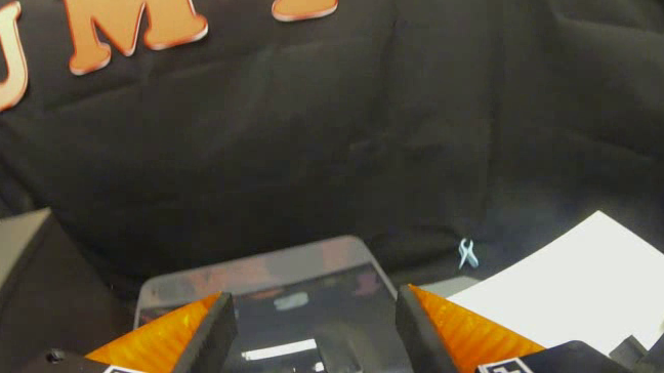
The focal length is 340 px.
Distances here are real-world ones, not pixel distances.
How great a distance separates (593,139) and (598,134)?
0.027 metres

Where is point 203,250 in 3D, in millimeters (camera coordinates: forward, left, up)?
(990, 401, -237)

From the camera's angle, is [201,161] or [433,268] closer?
[201,161]

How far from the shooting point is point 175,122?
744 mm

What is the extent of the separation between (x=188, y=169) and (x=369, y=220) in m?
0.562

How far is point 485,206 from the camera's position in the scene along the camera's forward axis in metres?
1.115

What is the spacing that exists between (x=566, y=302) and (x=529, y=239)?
0.845 m

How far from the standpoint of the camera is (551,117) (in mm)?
910

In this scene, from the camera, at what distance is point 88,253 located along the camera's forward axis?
99.4 centimetres

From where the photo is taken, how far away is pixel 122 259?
999mm

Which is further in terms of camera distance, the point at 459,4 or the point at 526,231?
the point at 526,231

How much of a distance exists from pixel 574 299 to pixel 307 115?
726 mm

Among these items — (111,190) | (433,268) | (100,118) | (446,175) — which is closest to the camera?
(100,118)

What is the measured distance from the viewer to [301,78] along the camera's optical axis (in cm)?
76.7

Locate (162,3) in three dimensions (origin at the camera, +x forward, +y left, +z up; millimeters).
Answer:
(585, 384, 473)

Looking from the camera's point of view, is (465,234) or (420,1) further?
(465,234)

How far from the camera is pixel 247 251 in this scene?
3.354ft

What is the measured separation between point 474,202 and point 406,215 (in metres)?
0.258

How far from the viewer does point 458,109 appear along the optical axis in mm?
911

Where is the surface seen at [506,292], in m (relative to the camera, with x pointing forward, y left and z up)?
(0.418, -0.252, -0.179)

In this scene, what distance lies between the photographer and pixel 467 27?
79.2cm

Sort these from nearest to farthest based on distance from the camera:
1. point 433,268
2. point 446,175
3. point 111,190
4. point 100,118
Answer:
1. point 100,118
2. point 111,190
3. point 446,175
4. point 433,268

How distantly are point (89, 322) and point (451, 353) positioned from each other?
0.403 meters
